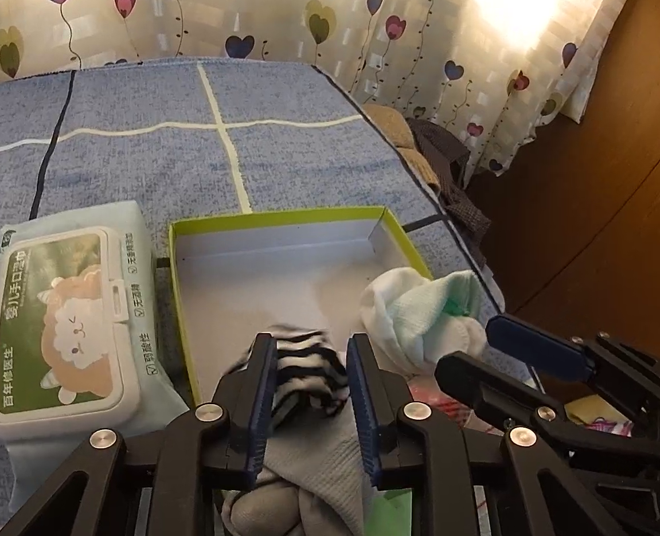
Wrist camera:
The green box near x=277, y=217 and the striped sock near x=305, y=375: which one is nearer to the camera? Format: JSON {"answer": "striped sock"}
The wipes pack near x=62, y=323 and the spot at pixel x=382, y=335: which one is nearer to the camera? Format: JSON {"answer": "wipes pack near x=62, y=323"}
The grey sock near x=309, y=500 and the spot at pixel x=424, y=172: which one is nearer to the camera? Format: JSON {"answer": "grey sock near x=309, y=500"}
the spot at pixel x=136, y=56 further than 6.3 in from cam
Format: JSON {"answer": true}
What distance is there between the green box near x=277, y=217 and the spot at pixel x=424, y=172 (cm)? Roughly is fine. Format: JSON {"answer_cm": 31}
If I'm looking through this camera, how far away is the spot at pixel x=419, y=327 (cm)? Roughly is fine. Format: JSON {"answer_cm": 17}
